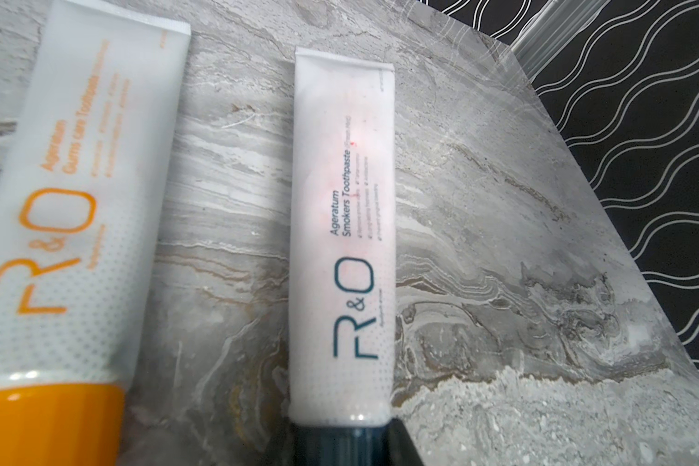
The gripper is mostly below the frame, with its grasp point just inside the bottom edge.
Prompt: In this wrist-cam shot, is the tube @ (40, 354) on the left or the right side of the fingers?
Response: left

